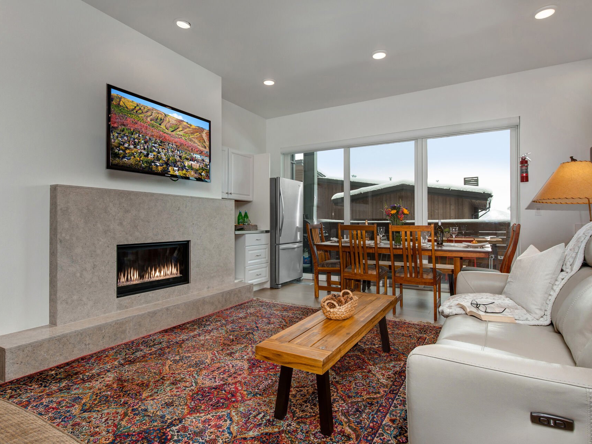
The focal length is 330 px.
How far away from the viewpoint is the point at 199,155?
3.85 meters

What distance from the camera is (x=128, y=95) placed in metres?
3.13

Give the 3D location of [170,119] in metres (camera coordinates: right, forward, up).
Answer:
(-1.30, 3.51, 1.06)

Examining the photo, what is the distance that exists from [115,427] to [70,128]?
235cm

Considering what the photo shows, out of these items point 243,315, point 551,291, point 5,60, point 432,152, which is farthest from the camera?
point 432,152

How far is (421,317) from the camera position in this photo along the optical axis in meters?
3.44

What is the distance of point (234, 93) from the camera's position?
16.1 feet

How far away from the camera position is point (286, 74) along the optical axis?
4.28m

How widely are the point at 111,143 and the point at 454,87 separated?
422cm

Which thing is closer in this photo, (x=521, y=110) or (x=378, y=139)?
(x=521, y=110)

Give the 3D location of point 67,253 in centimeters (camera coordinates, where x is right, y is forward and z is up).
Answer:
(-177, 266, -24)

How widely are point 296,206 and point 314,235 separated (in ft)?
3.55

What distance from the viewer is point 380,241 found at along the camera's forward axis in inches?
167

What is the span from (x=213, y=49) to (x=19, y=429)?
3761mm

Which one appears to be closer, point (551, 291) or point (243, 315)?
point (551, 291)

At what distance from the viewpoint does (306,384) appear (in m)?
2.05

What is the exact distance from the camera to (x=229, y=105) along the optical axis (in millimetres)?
5231

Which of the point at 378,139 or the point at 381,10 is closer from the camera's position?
the point at 381,10

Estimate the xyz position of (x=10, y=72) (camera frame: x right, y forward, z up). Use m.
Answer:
(-2.05, 2.49, 1.08)

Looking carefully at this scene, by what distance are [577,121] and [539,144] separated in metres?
0.43

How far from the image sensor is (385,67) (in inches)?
158

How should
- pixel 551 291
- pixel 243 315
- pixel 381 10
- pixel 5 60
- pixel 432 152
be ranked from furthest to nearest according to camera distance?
pixel 432 152 > pixel 243 315 > pixel 381 10 > pixel 5 60 > pixel 551 291

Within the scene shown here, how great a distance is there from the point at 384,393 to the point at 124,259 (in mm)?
2516
